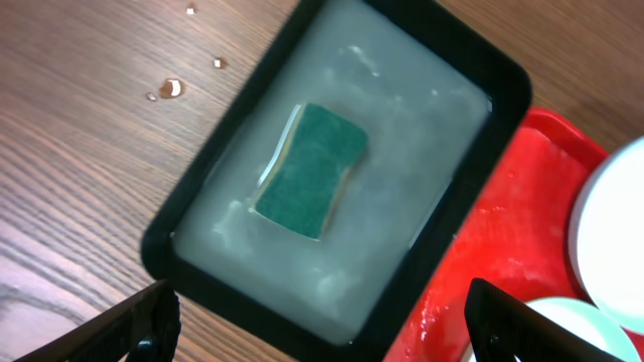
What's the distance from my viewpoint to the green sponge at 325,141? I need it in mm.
It's about 237 millimetres away.
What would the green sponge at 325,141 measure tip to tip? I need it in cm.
It comes to about 8.9 centimetres.
